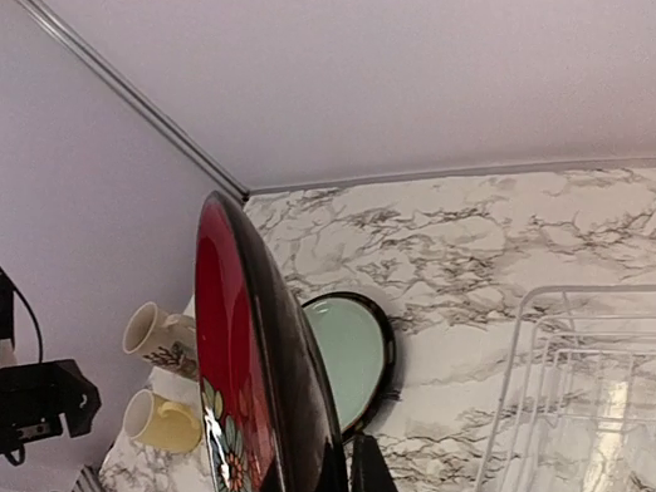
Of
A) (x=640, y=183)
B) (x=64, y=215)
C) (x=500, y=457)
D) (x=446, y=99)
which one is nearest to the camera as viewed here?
(x=500, y=457)

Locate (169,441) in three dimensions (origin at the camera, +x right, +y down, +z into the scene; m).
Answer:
(-0.230, 0.287, 0.561)

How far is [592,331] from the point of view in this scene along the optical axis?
36.2 centimetres

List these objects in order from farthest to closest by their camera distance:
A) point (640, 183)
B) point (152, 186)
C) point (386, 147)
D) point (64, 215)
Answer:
point (152, 186) → point (64, 215) → point (386, 147) → point (640, 183)

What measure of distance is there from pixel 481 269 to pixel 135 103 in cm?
76.3

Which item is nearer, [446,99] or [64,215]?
[446,99]

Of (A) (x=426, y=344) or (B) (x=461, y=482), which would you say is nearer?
(B) (x=461, y=482)

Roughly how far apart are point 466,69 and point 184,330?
21.41 inches

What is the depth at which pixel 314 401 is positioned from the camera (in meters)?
0.081

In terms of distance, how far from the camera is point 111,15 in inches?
24.65

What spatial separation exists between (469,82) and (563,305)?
10.92 inches

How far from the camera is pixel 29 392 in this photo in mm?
283

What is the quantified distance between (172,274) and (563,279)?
2.572ft

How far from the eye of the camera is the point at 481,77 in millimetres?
460

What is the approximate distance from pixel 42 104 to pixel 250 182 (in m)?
0.496

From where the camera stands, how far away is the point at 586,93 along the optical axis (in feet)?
1.324

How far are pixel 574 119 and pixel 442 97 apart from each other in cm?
16.9

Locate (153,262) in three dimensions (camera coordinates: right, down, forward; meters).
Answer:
(-0.377, 0.037, 0.889)

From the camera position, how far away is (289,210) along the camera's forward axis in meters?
0.825

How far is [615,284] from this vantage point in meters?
0.371

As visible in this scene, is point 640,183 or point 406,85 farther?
point 406,85

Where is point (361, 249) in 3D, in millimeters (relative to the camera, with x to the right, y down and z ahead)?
(49, 5, 638)

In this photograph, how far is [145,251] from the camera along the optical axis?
87.5 centimetres
